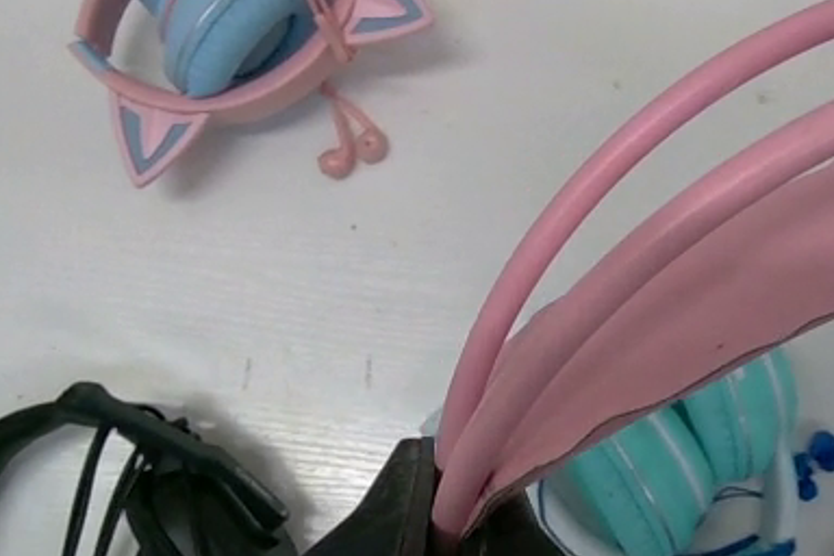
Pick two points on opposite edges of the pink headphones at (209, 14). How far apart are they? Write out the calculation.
Physical span: about 17.4 cm
Edge pixels: (80, 20), (425, 5)
Span in the image = sqrt((425 - 80)^2 + (20 - 5)^2) = 345 px
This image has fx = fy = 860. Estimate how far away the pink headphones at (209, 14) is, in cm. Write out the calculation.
Distance = focal length * physical span / span in the image = 860 * 17.4 / 345 = 43.4 cm
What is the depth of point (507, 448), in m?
0.110
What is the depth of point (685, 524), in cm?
38.5
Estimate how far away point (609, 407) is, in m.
0.104
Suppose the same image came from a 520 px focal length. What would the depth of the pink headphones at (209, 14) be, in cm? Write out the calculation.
Distance = focal length * physical span / span in the image = 520 * 17.4 / 345 = 26.2 cm
